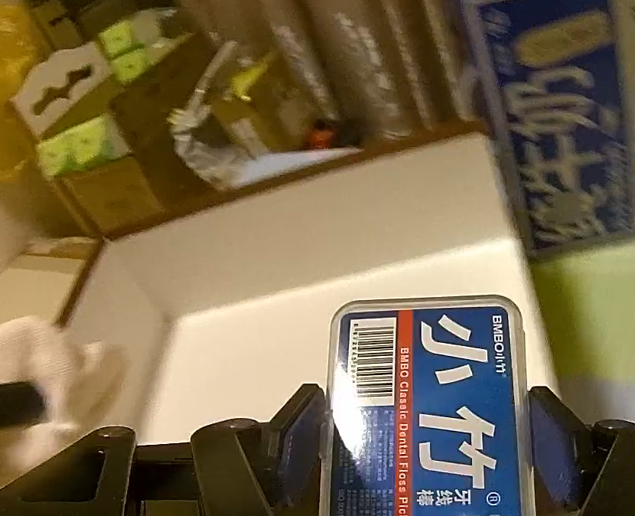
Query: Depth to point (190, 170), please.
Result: 1315 millimetres
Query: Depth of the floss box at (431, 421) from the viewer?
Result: 123 millimetres
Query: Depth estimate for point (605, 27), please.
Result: 294 millimetres
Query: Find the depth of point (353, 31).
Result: 1614 millimetres
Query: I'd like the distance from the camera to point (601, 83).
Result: 319 millimetres
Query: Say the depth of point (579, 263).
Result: 406 millimetres
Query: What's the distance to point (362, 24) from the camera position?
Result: 1573 millimetres
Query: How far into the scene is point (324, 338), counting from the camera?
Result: 456 millimetres
